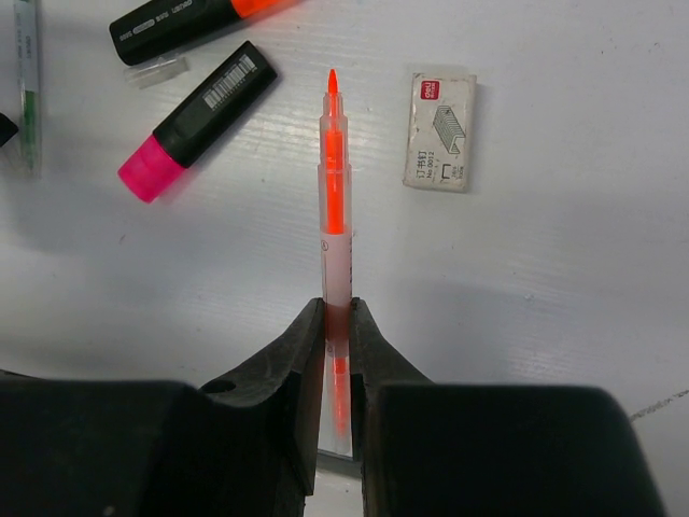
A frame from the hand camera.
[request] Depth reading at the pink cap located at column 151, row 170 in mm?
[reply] approximately 231 mm
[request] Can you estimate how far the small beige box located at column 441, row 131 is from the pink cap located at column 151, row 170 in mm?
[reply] approximately 157 mm
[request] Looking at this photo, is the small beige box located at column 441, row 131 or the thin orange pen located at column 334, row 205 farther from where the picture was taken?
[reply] the small beige box
